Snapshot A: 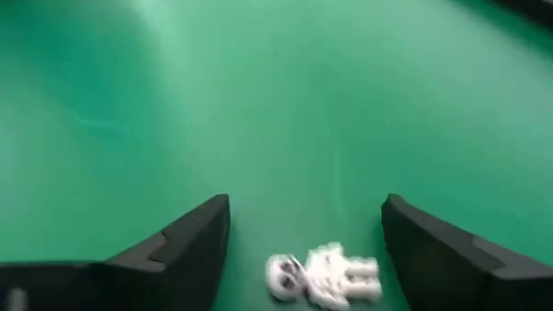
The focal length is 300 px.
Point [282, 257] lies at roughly 10.6 centimetres from the camera.
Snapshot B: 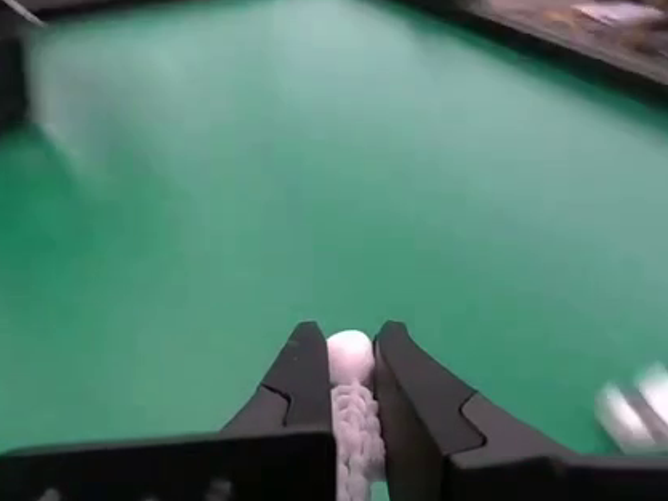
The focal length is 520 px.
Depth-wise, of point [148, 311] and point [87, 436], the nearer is point [87, 436].
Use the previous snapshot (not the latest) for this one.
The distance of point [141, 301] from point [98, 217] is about 8.3 centimetres.
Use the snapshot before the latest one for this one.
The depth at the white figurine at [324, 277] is 10.1 centimetres.
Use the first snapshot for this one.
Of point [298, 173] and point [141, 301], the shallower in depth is point [141, 301].
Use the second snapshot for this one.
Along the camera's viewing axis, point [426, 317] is 20.3 centimetres out.
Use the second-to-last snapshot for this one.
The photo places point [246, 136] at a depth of 13.2 centimetres.
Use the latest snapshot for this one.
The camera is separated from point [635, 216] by 25.7 centimetres.
